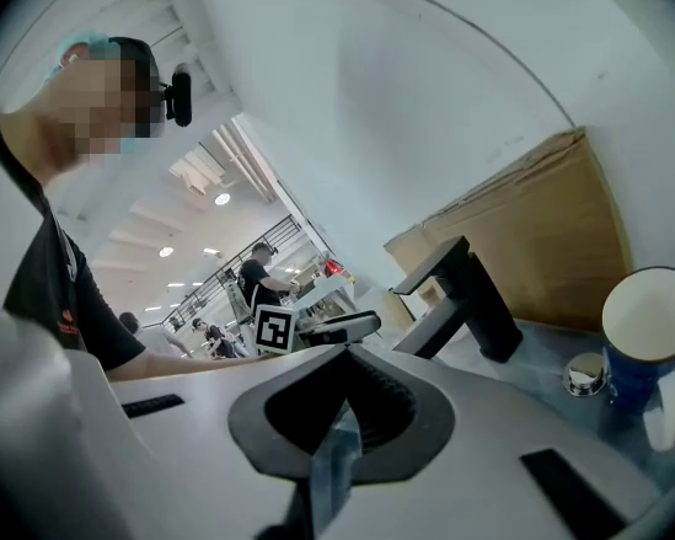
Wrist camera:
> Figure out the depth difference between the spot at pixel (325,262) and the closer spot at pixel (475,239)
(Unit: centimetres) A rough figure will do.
about 539 centimetres
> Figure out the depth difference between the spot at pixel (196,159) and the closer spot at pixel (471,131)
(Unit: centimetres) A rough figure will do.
about 401 centimetres
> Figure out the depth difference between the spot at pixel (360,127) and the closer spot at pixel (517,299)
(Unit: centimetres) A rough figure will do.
about 13 centimetres
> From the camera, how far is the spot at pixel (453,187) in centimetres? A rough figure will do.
about 25 centimetres
